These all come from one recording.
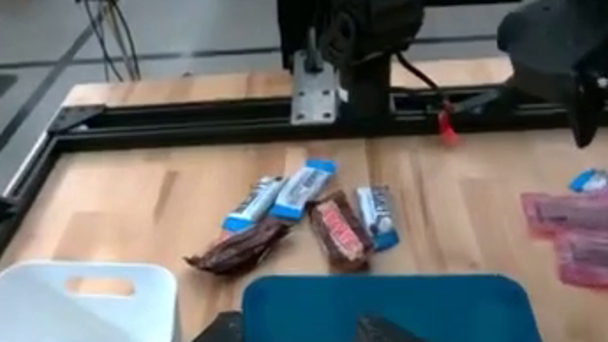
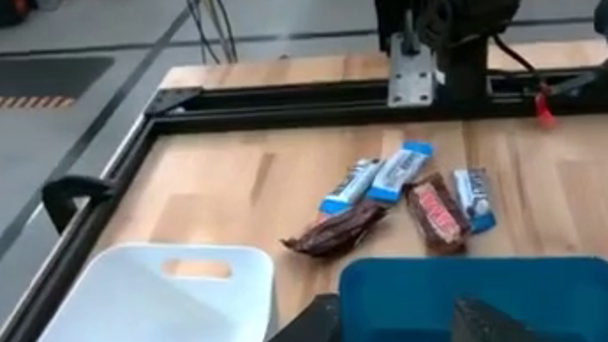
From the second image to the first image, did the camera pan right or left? right
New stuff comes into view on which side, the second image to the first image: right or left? right
